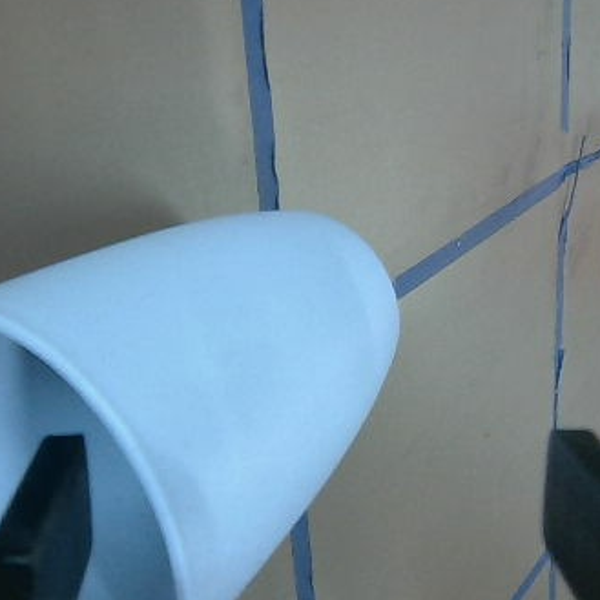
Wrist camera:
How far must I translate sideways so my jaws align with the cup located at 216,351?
left 19 mm
